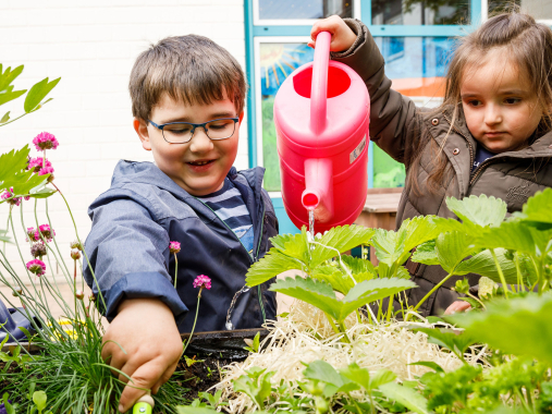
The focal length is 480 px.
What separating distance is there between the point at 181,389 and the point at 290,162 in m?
0.49

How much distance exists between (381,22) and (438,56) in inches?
19.0

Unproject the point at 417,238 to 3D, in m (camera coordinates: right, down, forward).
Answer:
(0.14, 0.03, 0.50)

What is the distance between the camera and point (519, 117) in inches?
42.2

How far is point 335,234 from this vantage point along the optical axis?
51 cm

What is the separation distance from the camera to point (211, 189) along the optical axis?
105cm

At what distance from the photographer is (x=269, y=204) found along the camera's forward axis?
1.17 metres

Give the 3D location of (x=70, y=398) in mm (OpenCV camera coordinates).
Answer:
(-220, 204, 507)

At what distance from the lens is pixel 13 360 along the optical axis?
585 millimetres

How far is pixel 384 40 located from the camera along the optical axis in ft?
11.3

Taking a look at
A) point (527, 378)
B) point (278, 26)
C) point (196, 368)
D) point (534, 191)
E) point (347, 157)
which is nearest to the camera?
point (527, 378)

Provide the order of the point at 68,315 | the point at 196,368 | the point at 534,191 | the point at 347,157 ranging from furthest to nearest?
the point at 534,191 → the point at 347,157 → the point at 68,315 → the point at 196,368

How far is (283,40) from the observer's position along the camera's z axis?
335 centimetres

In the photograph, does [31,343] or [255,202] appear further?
[255,202]

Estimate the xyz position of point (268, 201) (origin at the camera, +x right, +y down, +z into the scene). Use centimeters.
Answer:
(-2, -1, 119)

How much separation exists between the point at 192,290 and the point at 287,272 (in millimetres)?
1660

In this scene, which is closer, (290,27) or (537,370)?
(537,370)

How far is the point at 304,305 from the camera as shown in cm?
57

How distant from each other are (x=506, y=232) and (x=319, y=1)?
3383mm

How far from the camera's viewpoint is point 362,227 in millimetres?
514

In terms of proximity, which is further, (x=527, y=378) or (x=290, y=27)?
(x=290, y=27)

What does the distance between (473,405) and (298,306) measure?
11.9 inches

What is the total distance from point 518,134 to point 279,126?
57 cm
